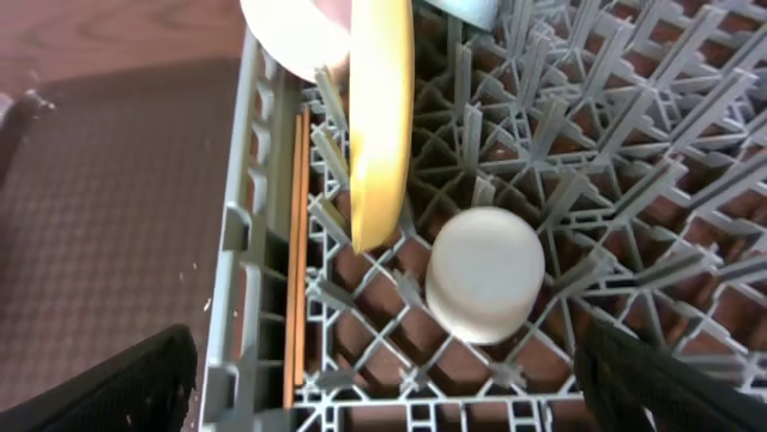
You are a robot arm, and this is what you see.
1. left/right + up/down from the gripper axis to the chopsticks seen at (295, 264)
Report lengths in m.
left by 0.068 m, down by 0.092 m
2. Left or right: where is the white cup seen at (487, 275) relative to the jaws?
right
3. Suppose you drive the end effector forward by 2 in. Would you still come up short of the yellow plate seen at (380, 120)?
yes
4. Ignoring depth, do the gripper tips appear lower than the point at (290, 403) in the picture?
no
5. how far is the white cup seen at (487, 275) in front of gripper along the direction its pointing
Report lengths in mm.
97 mm
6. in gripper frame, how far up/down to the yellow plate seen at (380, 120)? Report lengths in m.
up by 0.036 m
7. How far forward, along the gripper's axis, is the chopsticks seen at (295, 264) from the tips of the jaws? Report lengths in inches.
7.5 in
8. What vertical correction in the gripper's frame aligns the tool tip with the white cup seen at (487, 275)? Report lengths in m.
down by 0.040 m
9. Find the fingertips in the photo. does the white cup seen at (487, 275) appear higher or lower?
higher
